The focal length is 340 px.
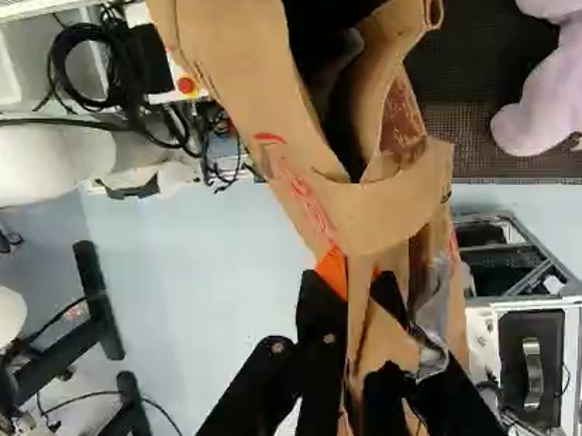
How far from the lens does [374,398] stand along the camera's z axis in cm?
10.4

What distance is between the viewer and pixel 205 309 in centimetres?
156.0

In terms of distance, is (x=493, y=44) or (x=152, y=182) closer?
(x=493, y=44)

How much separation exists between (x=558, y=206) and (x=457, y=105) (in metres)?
0.82

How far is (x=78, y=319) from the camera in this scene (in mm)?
1783

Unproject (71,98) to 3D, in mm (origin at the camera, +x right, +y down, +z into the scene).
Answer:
(-413, -229, 704)

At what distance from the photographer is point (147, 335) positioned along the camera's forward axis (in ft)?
5.64

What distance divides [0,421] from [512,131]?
77.2 cm

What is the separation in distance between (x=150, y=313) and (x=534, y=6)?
5.756 ft

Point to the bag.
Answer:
(230, 20)

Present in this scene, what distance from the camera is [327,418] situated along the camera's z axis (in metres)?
0.10

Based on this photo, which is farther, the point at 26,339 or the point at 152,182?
the point at 26,339

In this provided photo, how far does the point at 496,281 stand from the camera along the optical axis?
2.508 feet

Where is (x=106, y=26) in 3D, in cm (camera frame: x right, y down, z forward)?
(-34.7, -36.5, 68.4)

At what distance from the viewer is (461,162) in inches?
17.79

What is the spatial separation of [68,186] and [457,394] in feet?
1.88

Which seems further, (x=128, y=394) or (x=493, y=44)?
(x=128, y=394)

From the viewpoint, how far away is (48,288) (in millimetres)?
1836
